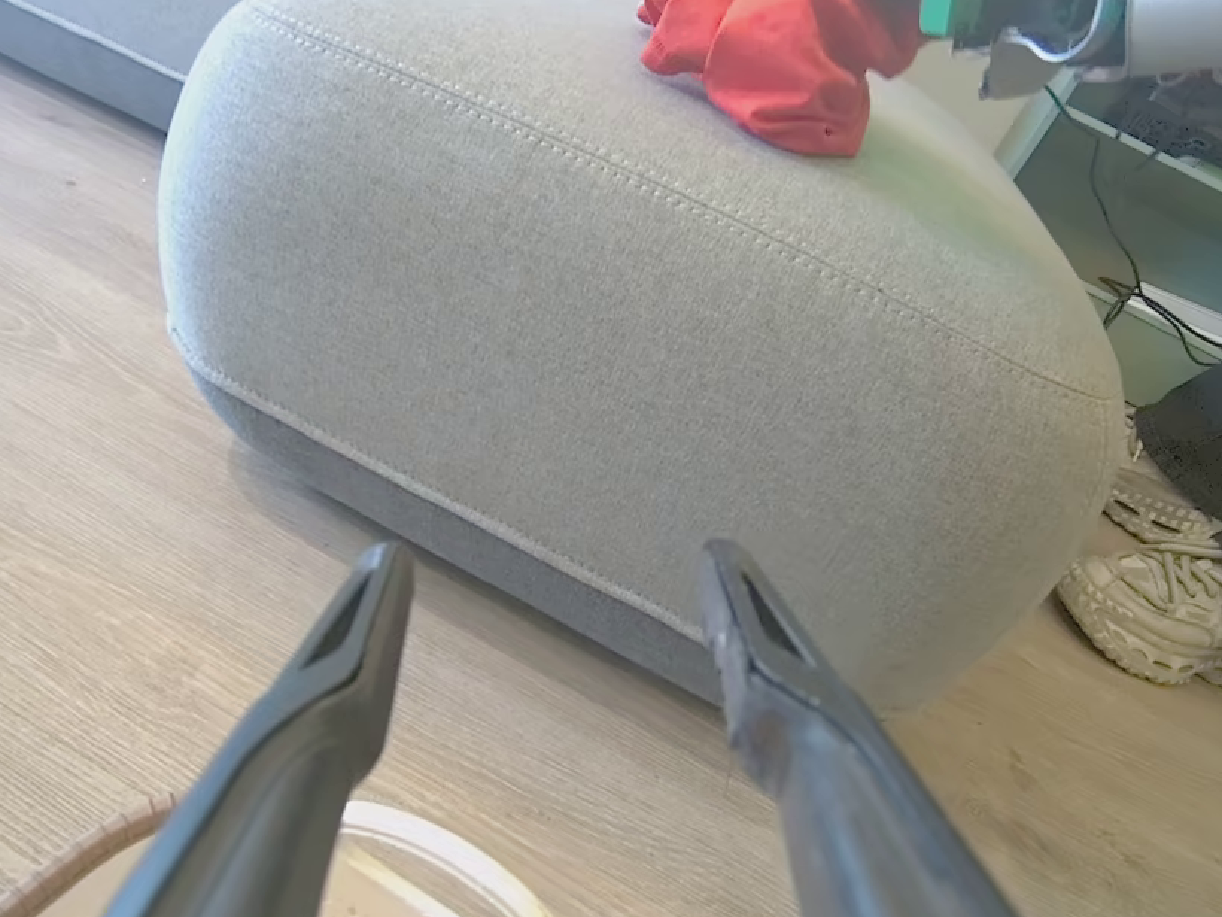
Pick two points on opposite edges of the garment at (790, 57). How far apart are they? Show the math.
Physical span ~ 14.0 cm
Edge pixels: (643, 57), (912, 57)
Span in the image = 912 - 643 = 269 px
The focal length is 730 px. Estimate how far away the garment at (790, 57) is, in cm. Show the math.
Depth = focal length * physical span / span in the image = 730 * 14.0 / 269 = 38.0 cm
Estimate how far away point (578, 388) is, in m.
0.395
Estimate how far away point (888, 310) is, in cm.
34.2
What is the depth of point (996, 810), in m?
0.575
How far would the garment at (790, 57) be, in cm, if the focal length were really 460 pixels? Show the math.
Depth = focal length * physical span / span in the image = 460 * 14.0 / 269 = 23.9 cm
